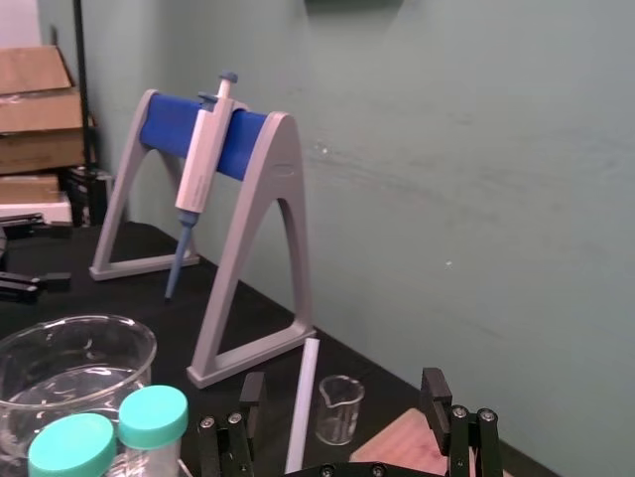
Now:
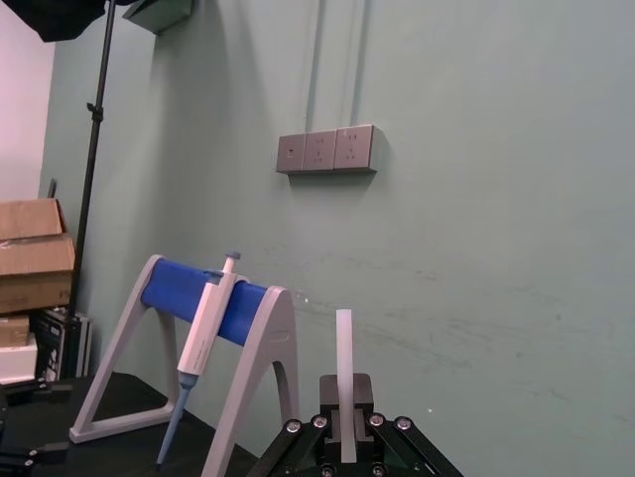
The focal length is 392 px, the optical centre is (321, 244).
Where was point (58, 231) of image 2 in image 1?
[65, 84]
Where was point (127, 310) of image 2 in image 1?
[127, 151]
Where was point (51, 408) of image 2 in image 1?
[73, 251]
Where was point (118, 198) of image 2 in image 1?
[121, 44]
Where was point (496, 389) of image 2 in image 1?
[522, 242]
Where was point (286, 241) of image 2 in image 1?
[302, 85]
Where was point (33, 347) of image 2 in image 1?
[65, 204]
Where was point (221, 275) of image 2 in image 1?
[215, 101]
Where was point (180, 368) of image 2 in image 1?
[177, 205]
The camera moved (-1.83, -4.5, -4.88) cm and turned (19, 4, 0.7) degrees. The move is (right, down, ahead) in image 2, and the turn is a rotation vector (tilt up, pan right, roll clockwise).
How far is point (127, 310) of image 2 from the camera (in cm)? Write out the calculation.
Same point in image 1: (127, 151)
Lens distortion: small
Without the rotation = (127, 151) rotated by (-19, -4, -0.7) degrees = (96, 284)
Shift in x = 96 − 127 = -31 px
Pixels from centre = 96 − 321 = -225 px
Depth = (focal length × move right − pixels from centre × move ahead) / shift = (392 × (-1.83) − (-225) × (-4.88)) / (-31) = (-717.36 − 1098) / (-31) = -1815.36 / (-31) = 58.6 cm
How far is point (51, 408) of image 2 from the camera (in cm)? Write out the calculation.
Same point in image 1: (73, 251)
Lens distortion: small
Without the rotation = (73, 251) rotated by (-19, -4, -0.7) degrees = (15, 395)
Shift in x = 15 − 51 = -36 px
Pixels from centre = 15 − 321 = -306 px
Depth = (focal length × move right − pixels from centre × move ahead) / shift = (392 × (-1.83) − (-306) × (-4.88)) / (-36) = (-717.36 − 1493.28) / (-36) = -2210.64 / (-36) = 61.4 cm
